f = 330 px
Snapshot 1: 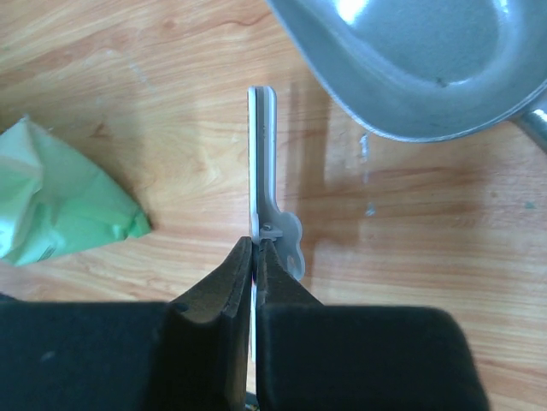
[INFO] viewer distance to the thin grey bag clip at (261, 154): 0.149 m
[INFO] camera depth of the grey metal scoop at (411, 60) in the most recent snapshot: 0.141 m
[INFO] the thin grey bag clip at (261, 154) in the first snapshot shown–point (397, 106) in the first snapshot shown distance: 0.060 m
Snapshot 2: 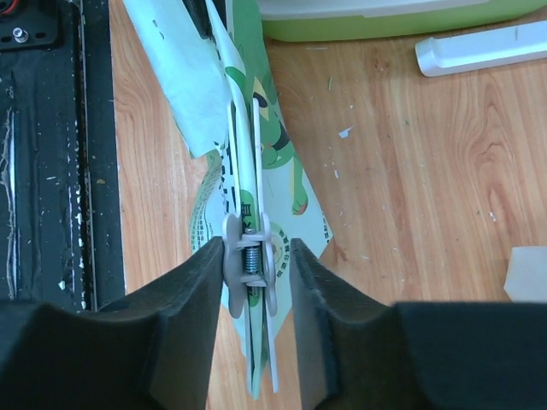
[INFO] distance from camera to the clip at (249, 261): 0.150 m
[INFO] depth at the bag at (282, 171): 0.190 m
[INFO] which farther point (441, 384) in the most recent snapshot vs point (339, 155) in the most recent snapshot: point (339, 155) in the most recent snapshot
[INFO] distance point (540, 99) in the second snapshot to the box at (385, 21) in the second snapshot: 0.181 m
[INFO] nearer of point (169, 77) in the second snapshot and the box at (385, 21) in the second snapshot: point (169, 77) in the second snapshot
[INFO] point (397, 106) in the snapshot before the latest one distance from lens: 0.129 m
